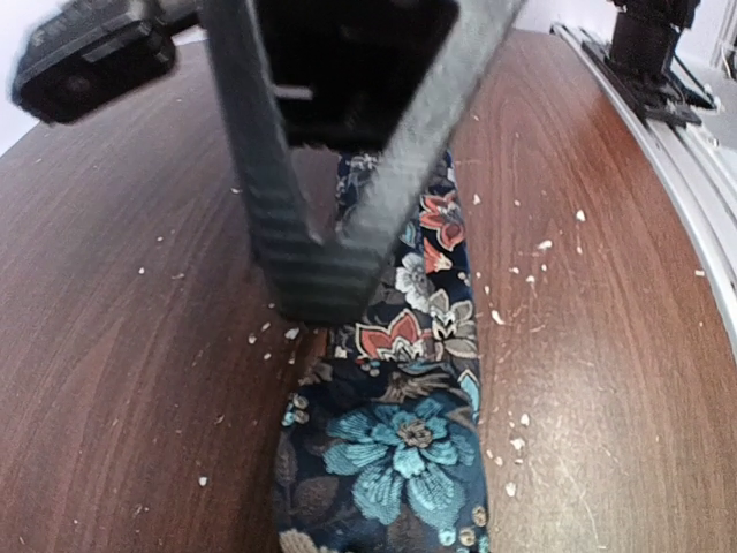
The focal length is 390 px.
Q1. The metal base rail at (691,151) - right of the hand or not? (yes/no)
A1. yes

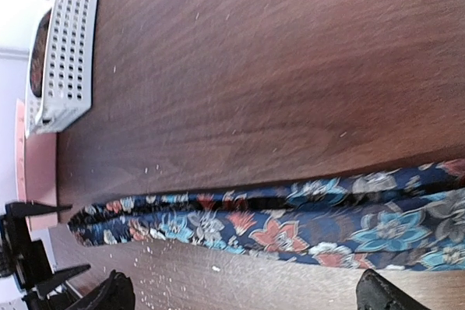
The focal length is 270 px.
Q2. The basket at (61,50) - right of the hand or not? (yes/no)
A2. no

